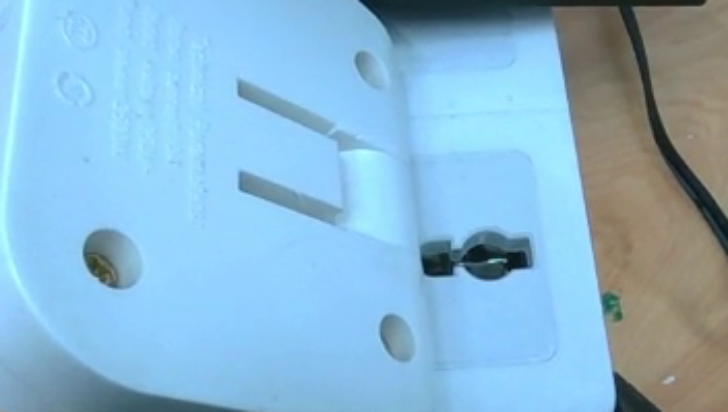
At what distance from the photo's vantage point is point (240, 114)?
4.01 inches

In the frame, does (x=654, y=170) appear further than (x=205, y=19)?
Yes

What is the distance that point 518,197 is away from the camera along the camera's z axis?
0.13 metres

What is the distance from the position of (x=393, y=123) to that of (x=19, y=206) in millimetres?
56

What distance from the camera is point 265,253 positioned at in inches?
3.71

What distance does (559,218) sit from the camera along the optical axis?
0.13 m

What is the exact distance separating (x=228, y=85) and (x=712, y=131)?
0.394 feet

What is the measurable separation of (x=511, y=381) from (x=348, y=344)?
0.100 ft

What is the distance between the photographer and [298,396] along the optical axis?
3.51 inches

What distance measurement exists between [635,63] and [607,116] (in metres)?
0.02

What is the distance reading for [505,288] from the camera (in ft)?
0.41

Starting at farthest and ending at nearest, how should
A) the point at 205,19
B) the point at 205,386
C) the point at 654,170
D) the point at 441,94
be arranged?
the point at 654,170, the point at 441,94, the point at 205,19, the point at 205,386

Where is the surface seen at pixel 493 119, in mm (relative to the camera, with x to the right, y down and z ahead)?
(20, -13, 139)

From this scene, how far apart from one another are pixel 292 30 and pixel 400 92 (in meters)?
0.02

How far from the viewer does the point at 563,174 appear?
0.14 meters

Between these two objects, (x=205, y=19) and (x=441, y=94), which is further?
(x=441, y=94)

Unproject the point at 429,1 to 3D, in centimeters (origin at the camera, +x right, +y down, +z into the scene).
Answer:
(1.0, -3.0, 13.5)

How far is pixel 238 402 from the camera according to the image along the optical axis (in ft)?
0.27

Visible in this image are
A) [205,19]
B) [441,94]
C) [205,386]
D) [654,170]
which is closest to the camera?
[205,386]

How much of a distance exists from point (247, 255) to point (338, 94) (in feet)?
0.10

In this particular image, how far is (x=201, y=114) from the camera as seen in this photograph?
97 millimetres

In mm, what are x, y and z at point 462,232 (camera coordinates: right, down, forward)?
(14, 4, 129)
